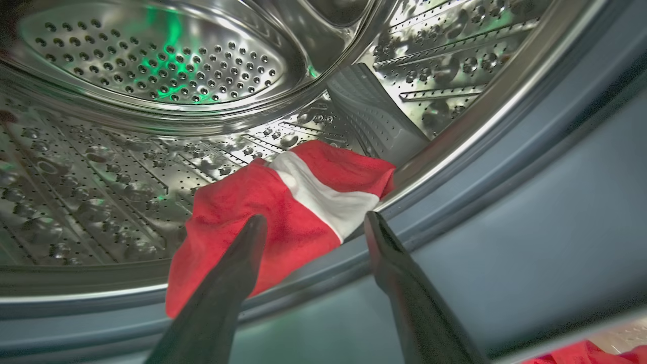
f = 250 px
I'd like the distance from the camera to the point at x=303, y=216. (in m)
I'd estimate 0.121 meters.

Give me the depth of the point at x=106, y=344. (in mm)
Close to 117 millimeters.

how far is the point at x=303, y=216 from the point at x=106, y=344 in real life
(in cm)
My estimate is 11.8 centimeters.

